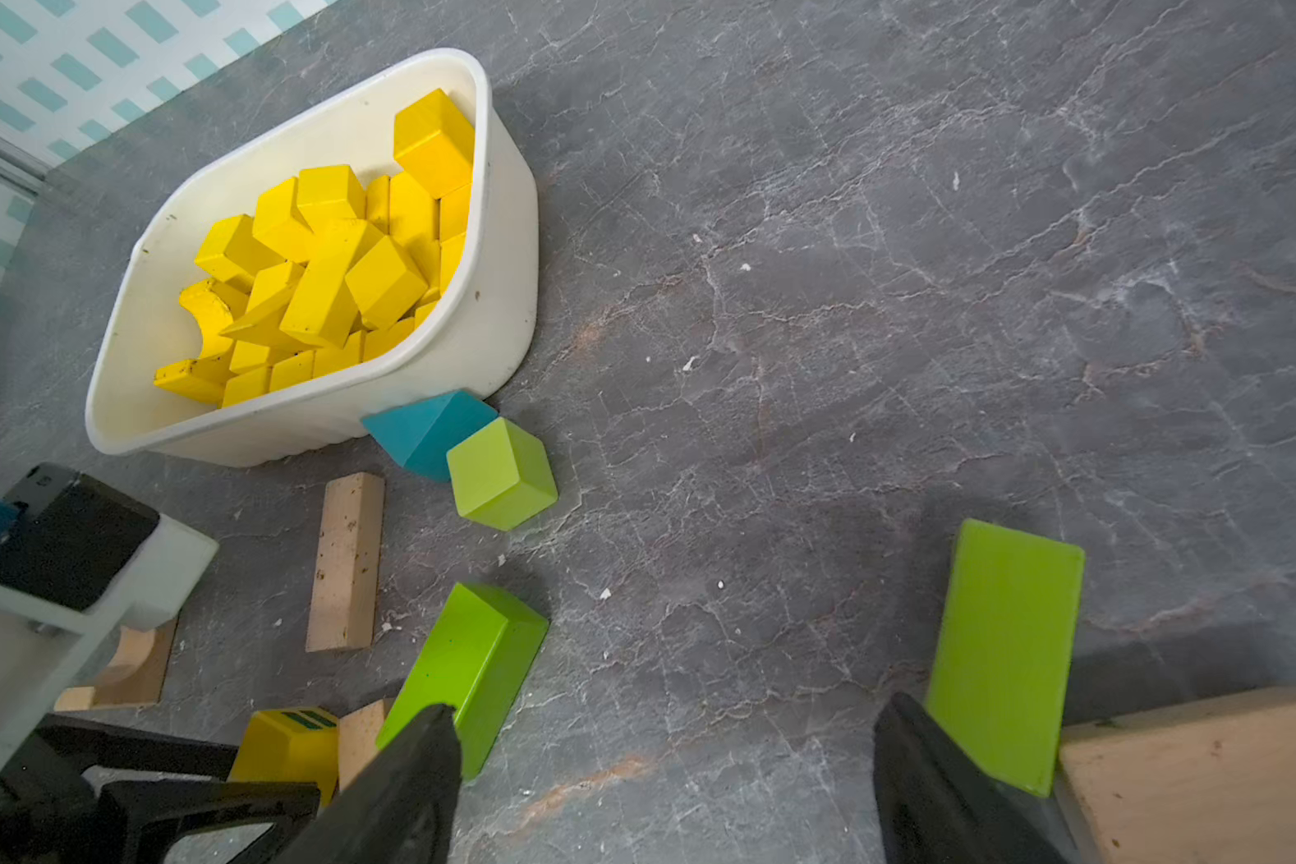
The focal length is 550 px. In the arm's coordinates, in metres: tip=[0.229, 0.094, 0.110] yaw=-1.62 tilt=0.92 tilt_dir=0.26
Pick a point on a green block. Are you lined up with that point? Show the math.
Green block: pixel (1003, 651)
Going straight down, the gripper lands at: (775, 717)
Error right in the image ≈ 0.066 m
Error up in the image ≈ 0.017 m
Image right, in the arm's axes = (cos(yaw), sin(yaw)) = (cos(-1.62), sin(-1.62)) = (-0.049, -0.999)
Image up, in the arm's axes = (-sin(yaw), cos(yaw)) = (0.999, -0.049)
Move = error right × image right + error up × image up = 0.066 × (-0.049, -0.999) + 0.017 × (0.999, -0.049) = (0.014, -0.067) m
New position = tip + move = (0.229, 0.094) + (0.014, -0.067) = (0.243, 0.027) m
Length of the move = √(0.014² + (-0.067)²) = 0.068 m
Lined up (within 0.02 m)? 0.068 ≥ 0.02, so no
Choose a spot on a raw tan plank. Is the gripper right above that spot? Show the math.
Raw tan plank: pixel (351, 507)
Going straight down, the gripper lands at: (775, 717)
Error right in the image ≈ -0.192 m
Error up in the image ≈ 0.081 m
Image right, in the arm's axes = (cos(yaw), sin(yaw)) = (cos(-1.62), sin(-1.62)) = (-0.049, -0.999)
Image up, in the arm's axes = (-sin(yaw), cos(yaw)) = (0.999, -0.049)
Move = error right × image right + error up × image up = -0.192 × (-0.049, -0.999) + 0.081 × (0.999, -0.049) = (0.090, 0.188) m
New position = tip + move = (0.229, 0.094) + (0.090, 0.188) = (0.319, 0.282) m
Length of the move = √(0.090² + 0.188²) = 0.208 m
Lined up (within 0.02 m)? 0.208 ≥ 0.02, so no
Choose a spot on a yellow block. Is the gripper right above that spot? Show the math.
Yellow block: pixel (231, 258)
Going straight down, the gripper lands at: (775, 717)
Error right in the image ≈ -0.296 m
Error up in the image ≈ 0.224 m
Image right, in the arm's axes = (cos(yaw), sin(yaw)) = (cos(-1.62), sin(-1.62)) = (-0.049, -0.999)
Image up, in the arm's axes = (-sin(yaw), cos(yaw)) = (0.999, -0.049)
Move = error right × image right + error up × image up = -0.296 × (-0.049, -0.999) + 0.224 × (0.999, -0.049) = (0.238, 0.285) m
New position = tip + move = (0.229, 0.094) + (0.238, 0.285) = (0.467, 0.379) m
Length of the move = √(0.238² + 0.285²) = 0.371 m
Lined up (within 0.02 m)? 0.371 ≥ 0.02, so no
